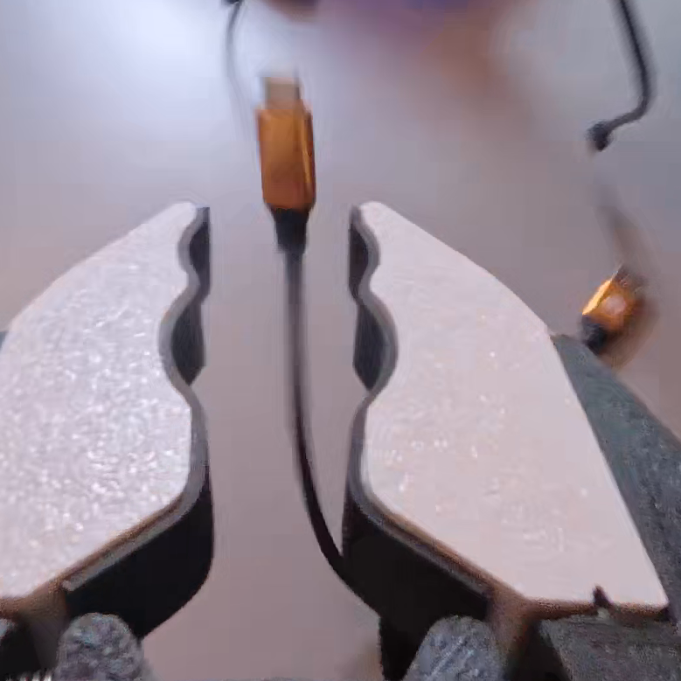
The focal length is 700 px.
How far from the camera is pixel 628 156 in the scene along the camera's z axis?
0.317 m

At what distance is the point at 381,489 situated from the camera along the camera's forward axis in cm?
7.6

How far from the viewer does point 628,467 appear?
81 mm

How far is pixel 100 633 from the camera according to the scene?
6.1 cm

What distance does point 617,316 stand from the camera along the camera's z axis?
0.888 ft

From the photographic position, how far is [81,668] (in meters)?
0.059
